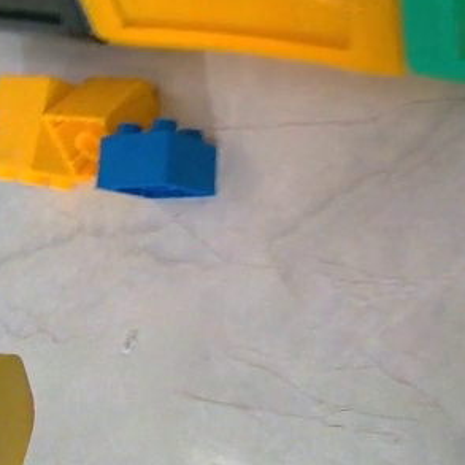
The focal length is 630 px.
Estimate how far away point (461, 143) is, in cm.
19.8
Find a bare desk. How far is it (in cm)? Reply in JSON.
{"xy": [418, 292], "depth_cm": 19.6}
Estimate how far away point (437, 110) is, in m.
0.204
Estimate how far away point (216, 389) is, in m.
0.221
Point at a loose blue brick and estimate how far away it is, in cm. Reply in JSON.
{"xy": [156, 162], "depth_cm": 21.2}
